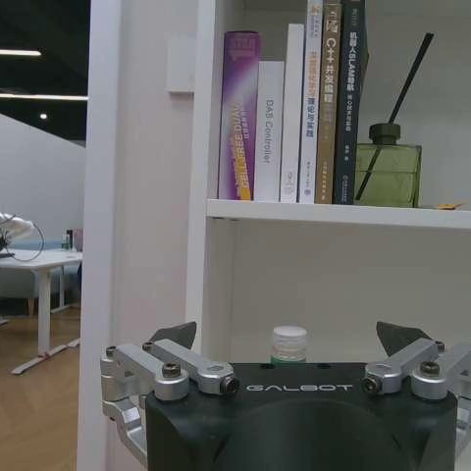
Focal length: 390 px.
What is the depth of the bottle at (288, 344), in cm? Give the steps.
Physical size: about 3.9 cm
Opposite edges: (272, 344), (306, 344)
Apparent size = 306 - 272 = 34 px
Depth = focal length * physical size / apparent size = 390 * 3.9 / 34 = 44.7 cm
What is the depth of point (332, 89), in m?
0.442
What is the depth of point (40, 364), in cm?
262.5
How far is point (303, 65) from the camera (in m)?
0.444
